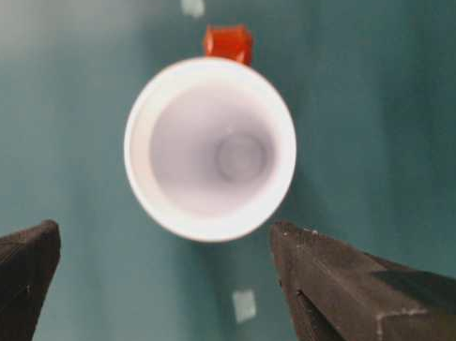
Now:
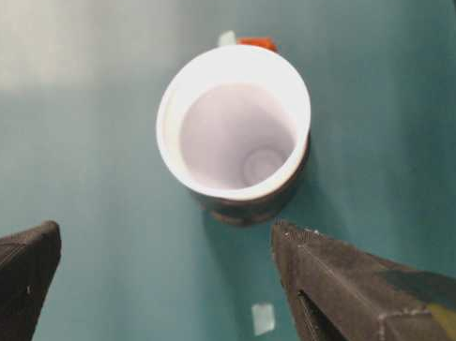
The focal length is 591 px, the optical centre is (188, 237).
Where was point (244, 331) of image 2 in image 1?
[225, 318]
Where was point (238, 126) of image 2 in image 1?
[212, 120]
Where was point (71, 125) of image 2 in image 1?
[21, 102]
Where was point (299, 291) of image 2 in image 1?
on the gripper
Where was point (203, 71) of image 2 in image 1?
[172, 81]
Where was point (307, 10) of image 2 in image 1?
out of view
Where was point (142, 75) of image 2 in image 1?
[95, 38]
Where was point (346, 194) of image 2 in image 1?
[327, 171]
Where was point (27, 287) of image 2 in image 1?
on the gripper
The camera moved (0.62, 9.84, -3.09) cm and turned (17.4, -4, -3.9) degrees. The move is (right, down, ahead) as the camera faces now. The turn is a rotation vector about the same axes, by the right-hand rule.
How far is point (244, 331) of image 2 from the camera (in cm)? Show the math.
In image 1: (225, 318)
Lens distortion: small
With the camera's turn undone = (225, 318) rotated by (-17.4, 4, 3.9) degrees = (260, 521)
Disparity in y = 521 − 331 = 190 px
Pixels from centre = 521 − 237 = 284 px
Depth = (focal length × move down − pixels from centre × move ahead) / disparity = (591 × 9.84 − 284 × (-3.09)) / 190 = (5815.44 − (-877.56)) / 190 = 6693 / 190 = 35.2 cm
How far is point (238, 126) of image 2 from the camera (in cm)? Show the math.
In image 1: (212, 120)
Lens distortion: small
With the camera's turn undone = (212, 120) rotated by (-17.4, 4, 3.9) degrees = (255, 304)
Disparity in y = 304 − 126 = 178 px
Pixels from centre = 304 − 237 = 67 px
Depth = (focal length × move down − pixels from centre × move ahead) / disparity = (591 × 9.84 − 67 × (-3.09)) / 178 = (5815.44 − (-207.03)) / 178 = 6022.47 / 178 = 33.8 cm
